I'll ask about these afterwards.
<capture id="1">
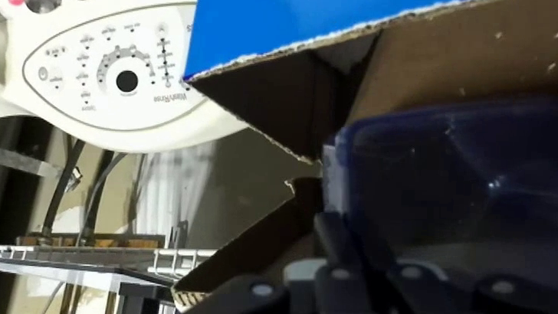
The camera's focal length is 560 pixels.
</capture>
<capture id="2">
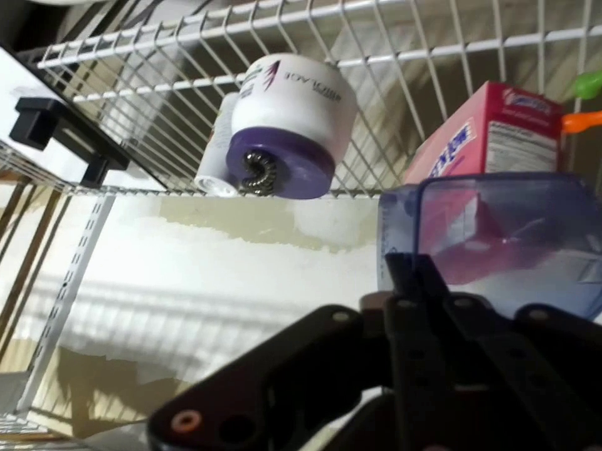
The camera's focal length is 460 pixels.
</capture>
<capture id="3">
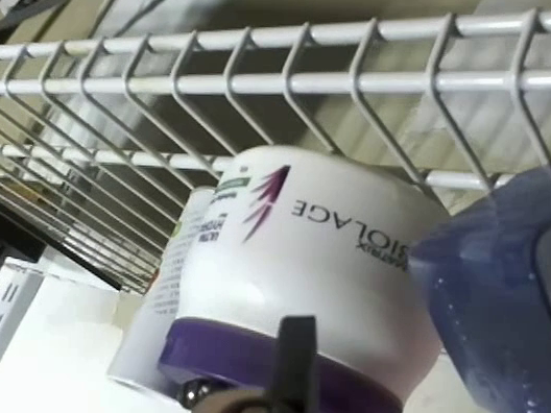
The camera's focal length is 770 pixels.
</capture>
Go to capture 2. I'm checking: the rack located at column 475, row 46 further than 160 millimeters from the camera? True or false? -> true
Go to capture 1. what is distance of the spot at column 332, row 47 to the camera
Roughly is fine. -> 396 millimeters
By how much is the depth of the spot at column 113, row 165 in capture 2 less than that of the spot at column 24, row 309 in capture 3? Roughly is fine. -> 154 millimeters
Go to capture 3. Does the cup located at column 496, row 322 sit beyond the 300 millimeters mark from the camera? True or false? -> false
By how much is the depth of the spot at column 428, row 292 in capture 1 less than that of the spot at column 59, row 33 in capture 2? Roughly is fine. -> 1000 millimeters
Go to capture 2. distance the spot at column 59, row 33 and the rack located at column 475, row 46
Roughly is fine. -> 1103 millimeters
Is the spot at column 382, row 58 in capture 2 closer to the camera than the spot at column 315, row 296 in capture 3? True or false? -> false
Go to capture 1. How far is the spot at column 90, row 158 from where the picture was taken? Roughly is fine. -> 1073 millimeters
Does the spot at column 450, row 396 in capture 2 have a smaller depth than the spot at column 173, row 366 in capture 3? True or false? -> true
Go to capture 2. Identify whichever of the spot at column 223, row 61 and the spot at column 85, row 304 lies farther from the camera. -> the spot at column 85, row 304
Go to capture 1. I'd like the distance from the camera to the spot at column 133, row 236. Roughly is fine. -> 949 millimeters
